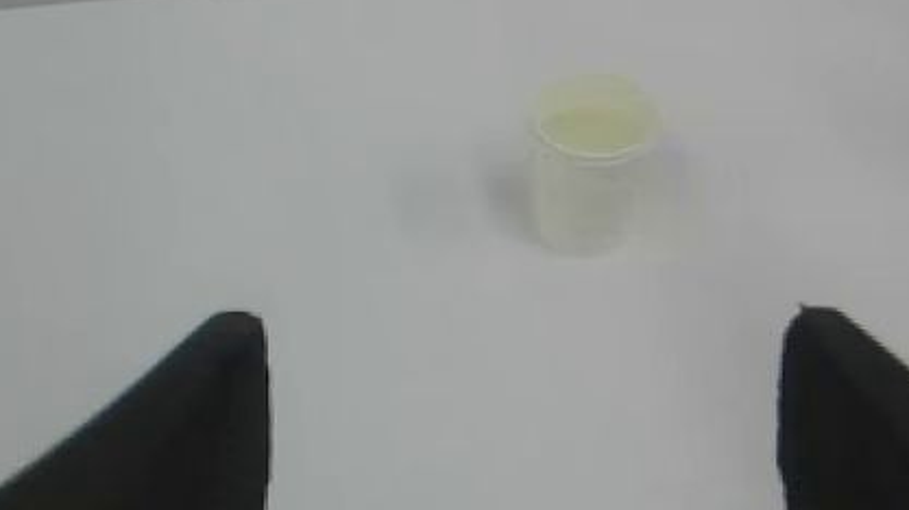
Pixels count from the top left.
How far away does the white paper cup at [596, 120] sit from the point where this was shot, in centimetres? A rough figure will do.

56 centimetres, roughly.

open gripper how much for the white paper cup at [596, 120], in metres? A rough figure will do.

0.06 metres or so.

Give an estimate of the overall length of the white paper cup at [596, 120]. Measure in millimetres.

Looks like 100 millimetres.

